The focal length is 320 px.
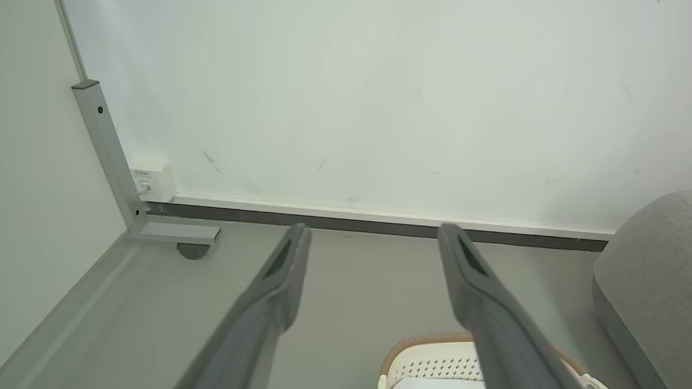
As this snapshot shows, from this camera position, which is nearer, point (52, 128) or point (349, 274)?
point (52, 128)

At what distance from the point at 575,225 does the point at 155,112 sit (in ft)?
3.575

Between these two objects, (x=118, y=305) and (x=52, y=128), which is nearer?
(x=52, y=128)

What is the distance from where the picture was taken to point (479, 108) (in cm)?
67.6

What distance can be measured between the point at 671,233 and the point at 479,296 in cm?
64.1

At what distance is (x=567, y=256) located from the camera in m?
0.829

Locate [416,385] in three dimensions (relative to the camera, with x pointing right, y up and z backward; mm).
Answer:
(107, -291, -464)

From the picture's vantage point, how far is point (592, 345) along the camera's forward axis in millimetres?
601

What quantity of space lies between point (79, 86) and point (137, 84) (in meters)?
0.173

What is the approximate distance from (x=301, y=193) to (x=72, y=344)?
1.750 feet

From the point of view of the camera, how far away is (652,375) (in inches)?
18.19

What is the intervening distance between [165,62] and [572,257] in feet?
3.617

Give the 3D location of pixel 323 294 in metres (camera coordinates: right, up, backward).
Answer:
(-0.048, -0.219, -0.695)

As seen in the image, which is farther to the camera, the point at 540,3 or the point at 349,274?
the point at 349,274

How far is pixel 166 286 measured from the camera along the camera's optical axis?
69.4 cm

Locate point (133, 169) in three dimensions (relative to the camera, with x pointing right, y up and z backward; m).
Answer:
(-0.494, 0.059, -0.767)

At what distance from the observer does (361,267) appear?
0.768m

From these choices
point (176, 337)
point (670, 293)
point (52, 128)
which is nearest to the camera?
point (670, 293)

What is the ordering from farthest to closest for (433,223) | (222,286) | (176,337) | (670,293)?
1. (433,223)
2. (222,286)
3. (176,337)
4. (670,293)

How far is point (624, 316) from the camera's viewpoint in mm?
528

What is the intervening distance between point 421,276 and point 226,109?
1.926 feet

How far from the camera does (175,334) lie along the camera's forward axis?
599 mm

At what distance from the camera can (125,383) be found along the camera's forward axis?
20.49 inches
